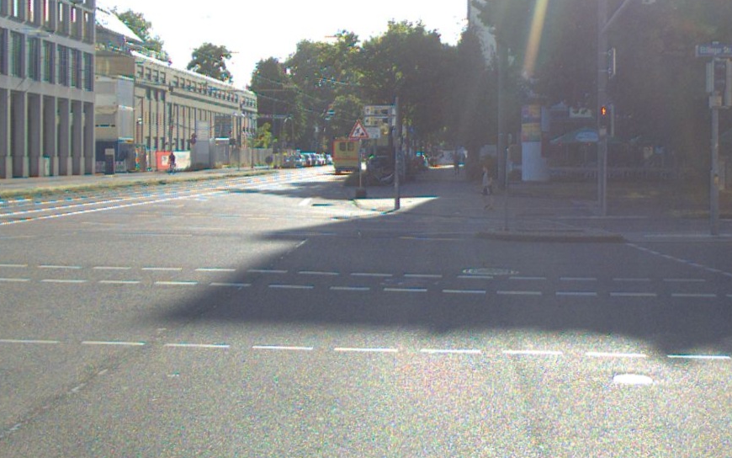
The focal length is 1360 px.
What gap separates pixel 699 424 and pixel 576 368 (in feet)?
7.16

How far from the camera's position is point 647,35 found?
4352 cm

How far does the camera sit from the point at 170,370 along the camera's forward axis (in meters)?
10.2

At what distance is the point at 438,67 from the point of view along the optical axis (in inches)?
2975

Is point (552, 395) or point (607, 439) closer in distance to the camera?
point (607, 439)

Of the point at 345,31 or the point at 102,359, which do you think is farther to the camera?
the point at 345,31

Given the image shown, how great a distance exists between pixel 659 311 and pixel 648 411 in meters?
5.77

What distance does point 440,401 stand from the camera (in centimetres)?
896

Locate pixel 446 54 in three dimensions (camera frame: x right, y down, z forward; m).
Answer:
(4.64, -9.59, 78.11)

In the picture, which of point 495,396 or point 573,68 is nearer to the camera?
point 495,396

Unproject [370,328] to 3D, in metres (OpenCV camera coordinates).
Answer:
(0.05, 0.88, 12.78)

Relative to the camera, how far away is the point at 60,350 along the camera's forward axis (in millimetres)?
11198

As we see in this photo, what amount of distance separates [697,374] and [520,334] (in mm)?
2477

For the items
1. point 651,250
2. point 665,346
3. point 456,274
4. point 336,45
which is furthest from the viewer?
point 336,45

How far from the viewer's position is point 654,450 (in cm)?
747

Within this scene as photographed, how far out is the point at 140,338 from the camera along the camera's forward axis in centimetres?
1187

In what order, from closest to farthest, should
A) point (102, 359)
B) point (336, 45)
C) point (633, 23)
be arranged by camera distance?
1. point (102, 359)
2. point (633, 23)
3. point (336, 45)

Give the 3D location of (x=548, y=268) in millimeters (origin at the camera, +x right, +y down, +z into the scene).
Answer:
(2614, 535, 19418)

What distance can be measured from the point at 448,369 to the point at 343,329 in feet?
8.30

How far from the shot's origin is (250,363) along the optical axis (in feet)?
34.6

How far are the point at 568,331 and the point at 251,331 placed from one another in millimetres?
2925

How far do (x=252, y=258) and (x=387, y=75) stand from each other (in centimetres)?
5798

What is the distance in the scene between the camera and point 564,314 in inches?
550
